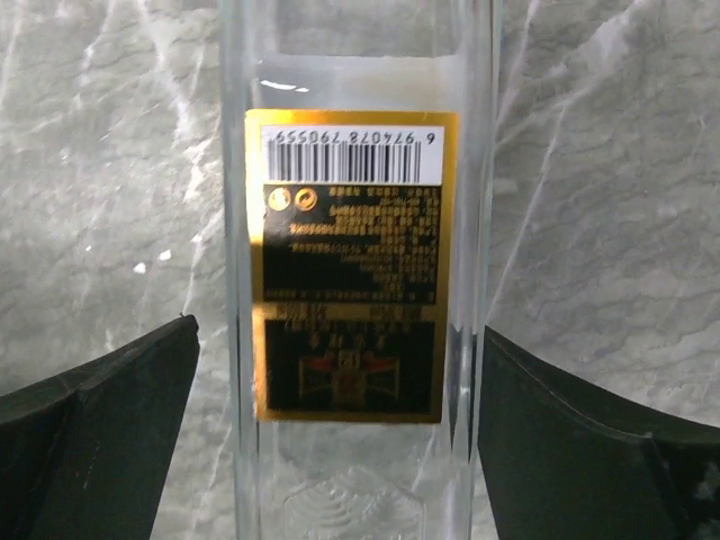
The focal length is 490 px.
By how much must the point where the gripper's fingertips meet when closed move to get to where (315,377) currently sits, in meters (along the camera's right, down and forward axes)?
(0.000, 0.007, -0.034)

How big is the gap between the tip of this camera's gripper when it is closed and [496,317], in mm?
69

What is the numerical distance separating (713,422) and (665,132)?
11.5cm

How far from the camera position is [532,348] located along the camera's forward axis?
18.4cm

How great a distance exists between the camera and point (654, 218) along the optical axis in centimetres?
17.3

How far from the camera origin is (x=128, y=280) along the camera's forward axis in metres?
0.175

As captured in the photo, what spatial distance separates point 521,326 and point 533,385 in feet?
0.307

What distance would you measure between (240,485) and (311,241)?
0.441ft

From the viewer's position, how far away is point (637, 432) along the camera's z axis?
0.222 ft

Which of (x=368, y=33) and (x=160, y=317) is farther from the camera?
(x=160, y=317)

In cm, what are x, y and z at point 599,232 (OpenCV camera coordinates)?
(8.4, -1.3, 17.4)

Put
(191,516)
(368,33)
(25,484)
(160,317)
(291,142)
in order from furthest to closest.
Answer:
(191,516), (160,317), (368,33), (291,142), (25,484)

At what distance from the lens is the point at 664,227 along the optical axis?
0.174 metres

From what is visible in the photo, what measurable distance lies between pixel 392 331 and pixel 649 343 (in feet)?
0.409

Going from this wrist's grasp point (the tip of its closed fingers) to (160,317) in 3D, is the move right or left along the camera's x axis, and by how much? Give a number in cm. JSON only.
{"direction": "left", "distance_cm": 6.4}

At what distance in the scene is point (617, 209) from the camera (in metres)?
0.172

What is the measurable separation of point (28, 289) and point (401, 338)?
146 mm

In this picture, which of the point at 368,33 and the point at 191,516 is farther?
the point at 191,516

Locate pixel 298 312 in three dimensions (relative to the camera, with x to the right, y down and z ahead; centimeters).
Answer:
(-1.4, 1.0, 11.2)

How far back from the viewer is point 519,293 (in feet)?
0.588

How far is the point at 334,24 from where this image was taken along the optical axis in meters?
0.156

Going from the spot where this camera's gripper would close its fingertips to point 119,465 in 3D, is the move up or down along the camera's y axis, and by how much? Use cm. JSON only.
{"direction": "down", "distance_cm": 2.2}

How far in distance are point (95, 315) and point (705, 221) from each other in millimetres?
223

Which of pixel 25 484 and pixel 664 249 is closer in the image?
pixel 25 484

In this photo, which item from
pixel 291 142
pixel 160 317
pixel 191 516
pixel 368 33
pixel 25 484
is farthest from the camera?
pixel 191 516

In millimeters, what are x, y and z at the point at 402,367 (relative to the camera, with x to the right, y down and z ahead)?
(10, 23, 115)

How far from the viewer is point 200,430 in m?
0.190
